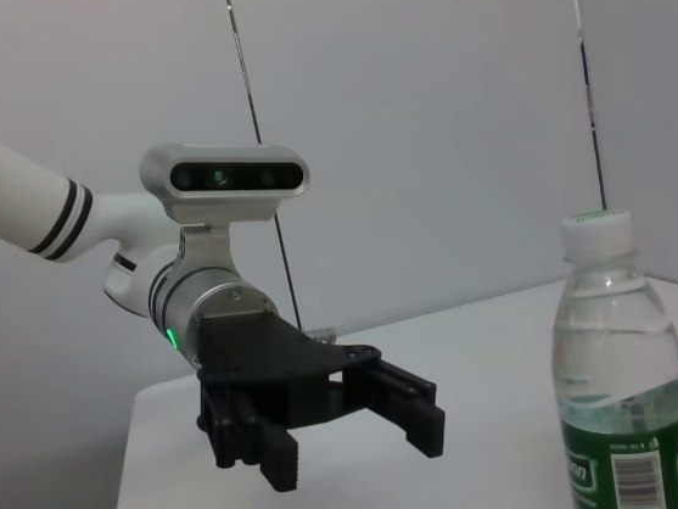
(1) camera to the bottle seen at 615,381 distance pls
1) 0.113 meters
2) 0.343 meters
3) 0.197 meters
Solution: 2)
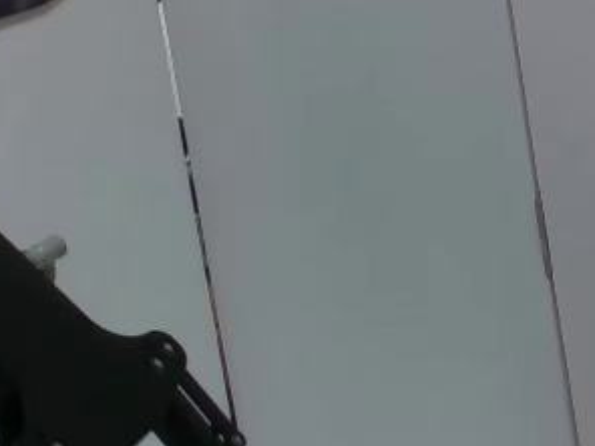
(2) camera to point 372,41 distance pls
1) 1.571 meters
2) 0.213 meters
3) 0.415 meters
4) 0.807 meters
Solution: 4)
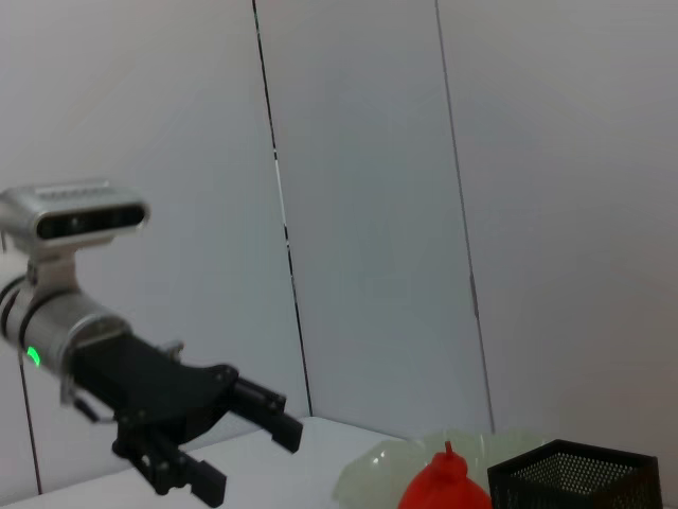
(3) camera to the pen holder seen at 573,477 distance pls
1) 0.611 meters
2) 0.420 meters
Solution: 2)
